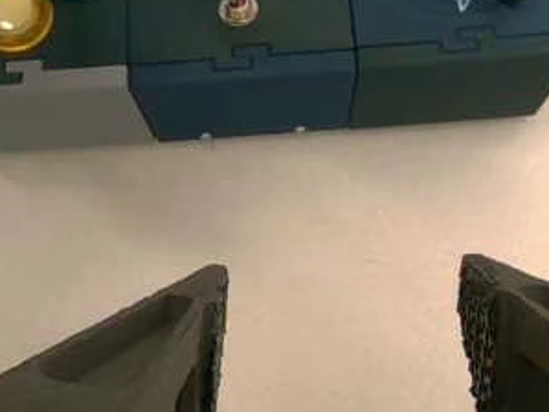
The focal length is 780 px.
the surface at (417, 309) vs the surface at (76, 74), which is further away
The surface at (417, 309)
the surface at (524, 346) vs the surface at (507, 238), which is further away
The surface at (507, 238)
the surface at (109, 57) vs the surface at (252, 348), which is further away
The surface at (252, 348)
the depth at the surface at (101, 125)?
Approx. 383 millimeters
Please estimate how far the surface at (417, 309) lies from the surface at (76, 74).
Approx. 202 millimeters
